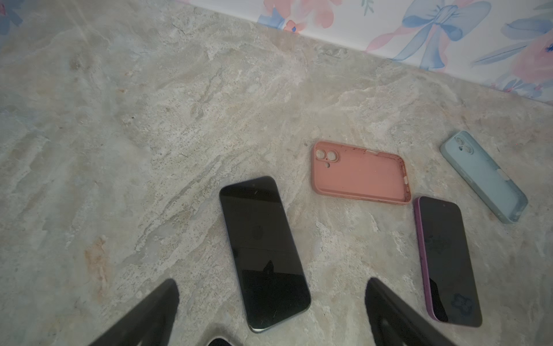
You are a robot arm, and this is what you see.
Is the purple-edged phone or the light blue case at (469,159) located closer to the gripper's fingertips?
The purple-edged phone.
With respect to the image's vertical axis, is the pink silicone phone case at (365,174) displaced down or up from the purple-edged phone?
Up.
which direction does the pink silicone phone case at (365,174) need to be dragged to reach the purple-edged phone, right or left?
Right.
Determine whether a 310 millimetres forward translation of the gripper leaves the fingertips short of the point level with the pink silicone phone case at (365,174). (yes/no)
No.
